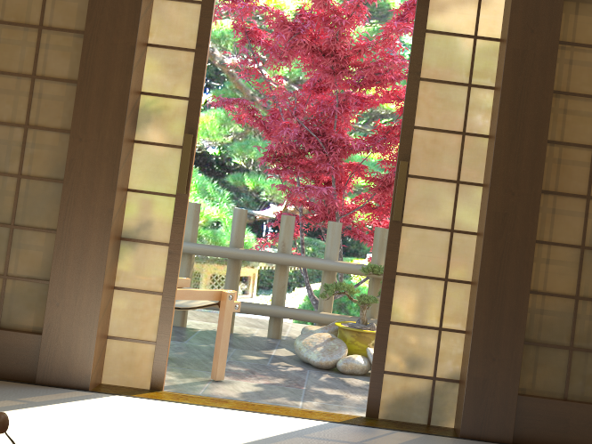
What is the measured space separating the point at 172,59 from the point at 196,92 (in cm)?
22

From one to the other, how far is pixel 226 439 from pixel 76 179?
1.46 meters

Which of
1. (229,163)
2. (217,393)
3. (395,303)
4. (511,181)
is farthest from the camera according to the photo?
(229,163)

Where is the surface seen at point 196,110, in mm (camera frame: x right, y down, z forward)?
(-506, -567, 4034)

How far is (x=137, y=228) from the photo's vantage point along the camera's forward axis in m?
4.07

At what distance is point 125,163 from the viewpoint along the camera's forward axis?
3952 mm

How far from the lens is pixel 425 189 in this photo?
398 centimetres

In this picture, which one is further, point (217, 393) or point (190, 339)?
point (190, 339)

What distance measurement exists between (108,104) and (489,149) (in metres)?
1.89

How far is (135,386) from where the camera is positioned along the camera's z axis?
13.4 ft

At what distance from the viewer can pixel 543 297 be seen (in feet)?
12.6

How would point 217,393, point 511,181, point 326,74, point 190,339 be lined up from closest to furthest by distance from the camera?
point 511,181, point 217,393, point 190,339, point 326,74

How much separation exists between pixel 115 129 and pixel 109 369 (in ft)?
3.99

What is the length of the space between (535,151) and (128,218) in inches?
81.0

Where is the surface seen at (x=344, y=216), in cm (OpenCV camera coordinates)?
(43, -5, 711)

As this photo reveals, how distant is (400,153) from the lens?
3977 mm

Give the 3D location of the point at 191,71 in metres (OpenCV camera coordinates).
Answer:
(-0.53, -0.77, 4.05)

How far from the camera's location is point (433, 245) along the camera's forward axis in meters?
3.98

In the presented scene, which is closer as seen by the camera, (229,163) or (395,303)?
(395,303)

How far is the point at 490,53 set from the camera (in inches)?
156

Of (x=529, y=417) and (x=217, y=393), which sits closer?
(x=529, y=417)

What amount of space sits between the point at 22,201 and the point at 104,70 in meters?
0.77

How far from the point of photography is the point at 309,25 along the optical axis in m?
6.72
